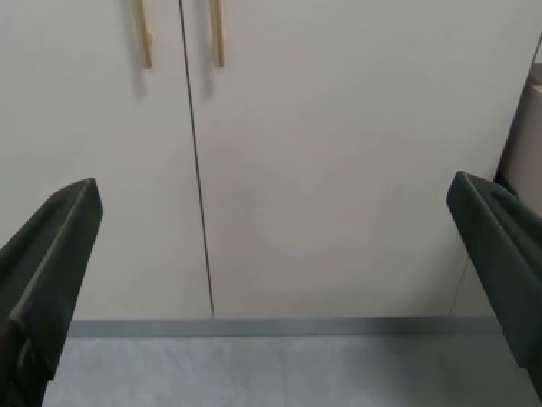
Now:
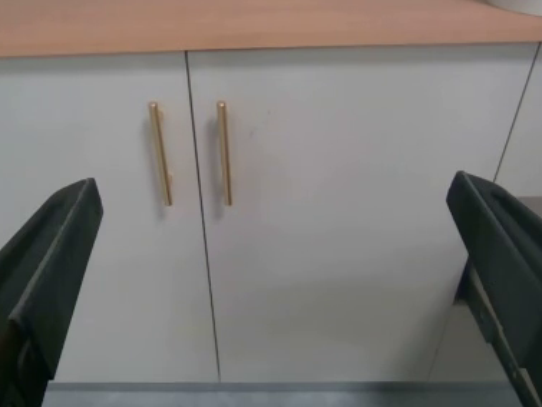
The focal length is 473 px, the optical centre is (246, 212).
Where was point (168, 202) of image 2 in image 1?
[147, 67]
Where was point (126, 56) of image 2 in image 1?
out of view
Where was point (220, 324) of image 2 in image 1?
[212, 242]
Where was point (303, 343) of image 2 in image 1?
[308, 267]
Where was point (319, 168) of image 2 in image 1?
[328, 21]
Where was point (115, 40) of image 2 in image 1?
out of view
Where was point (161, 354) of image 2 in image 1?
[145, 282]
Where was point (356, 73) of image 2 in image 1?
out of view
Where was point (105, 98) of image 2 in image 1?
out of view
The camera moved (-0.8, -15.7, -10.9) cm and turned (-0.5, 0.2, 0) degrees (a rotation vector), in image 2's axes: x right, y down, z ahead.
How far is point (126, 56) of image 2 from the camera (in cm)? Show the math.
In image 1: out of view, so can't triangulate
Depth ~ 53.2 cm
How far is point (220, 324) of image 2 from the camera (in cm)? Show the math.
In image 1: (212, 242)
Lens distortion: small
With the camera's turn undone = (212, 242) rotated by (0.5, -0.2, 0) degrees = (210, 238)
Parallax in y = 238 - 324 = -86 px
Pixels from centre = 238 - 212 = 26 px
Depth = (focal length * move down - pixels from centre * move ahead) / parallax = (473 * (-15.7) - 26 * (-10.9)) / (-86) = (-7426.1 - (-283.4)) / (-86) = -7142.7 / (-86) = 83.1 cm
